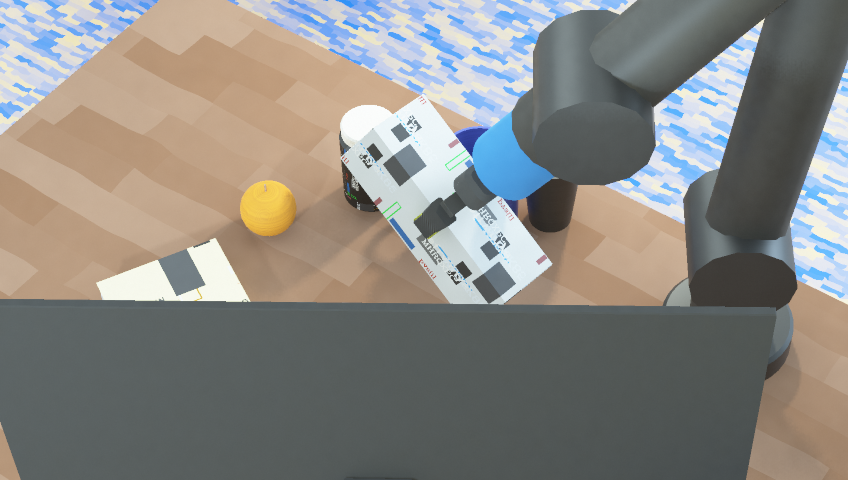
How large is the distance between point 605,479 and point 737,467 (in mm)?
106

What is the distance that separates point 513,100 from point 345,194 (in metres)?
1.418

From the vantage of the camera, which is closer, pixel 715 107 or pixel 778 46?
pixel 778 46

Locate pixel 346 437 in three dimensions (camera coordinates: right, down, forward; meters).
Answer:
(-0.061, 0.156, 1.447)

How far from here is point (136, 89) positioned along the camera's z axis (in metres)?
2.189

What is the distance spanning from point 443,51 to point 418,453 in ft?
6.989

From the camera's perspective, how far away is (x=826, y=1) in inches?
59.45

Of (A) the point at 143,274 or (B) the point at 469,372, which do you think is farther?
(A) the point at 143,274

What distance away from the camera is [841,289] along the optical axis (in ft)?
10.213

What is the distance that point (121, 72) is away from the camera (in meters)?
2.209

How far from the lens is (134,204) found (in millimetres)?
2068

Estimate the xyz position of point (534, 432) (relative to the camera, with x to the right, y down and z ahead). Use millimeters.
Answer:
(86, 150, 1432)

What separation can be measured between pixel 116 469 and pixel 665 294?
70.3 centimetres

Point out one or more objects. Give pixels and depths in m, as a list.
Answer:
- box (426, 173): 1.748 m

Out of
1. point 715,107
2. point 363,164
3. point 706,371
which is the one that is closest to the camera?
point 706,371

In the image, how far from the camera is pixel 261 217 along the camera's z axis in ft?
6.533

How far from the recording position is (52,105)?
2175 mm

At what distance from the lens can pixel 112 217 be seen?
80.96 inches
